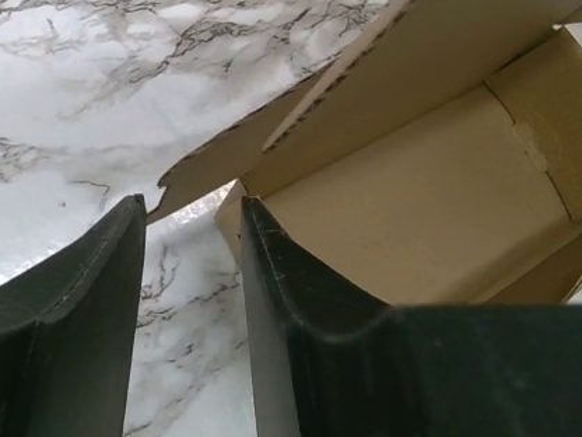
Turned upside down by a half turn, would the image show the box @ (x=465, y=147) in its right half? Return JSON.
Answer:
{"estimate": "no"}
If only the left half of the picture were kept, would the part of the box @ (x=465, y=147) be cropped out? Return JSON.
Answer:
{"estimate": "yes"}
